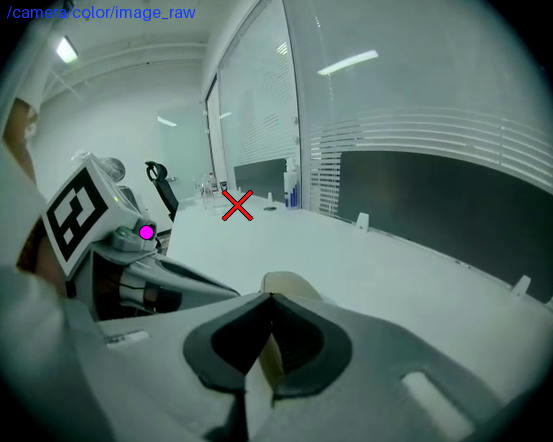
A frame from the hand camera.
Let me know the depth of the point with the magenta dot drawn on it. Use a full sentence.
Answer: The range from the camera to the point with the magenta dot drawn on it is 10.7 centimetres.
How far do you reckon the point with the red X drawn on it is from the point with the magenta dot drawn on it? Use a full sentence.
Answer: Between the point with the red X drawn on it and the point with the magenta dot drawn on it, the distance is 74.1 centimetres.
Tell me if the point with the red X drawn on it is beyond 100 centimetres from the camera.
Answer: No
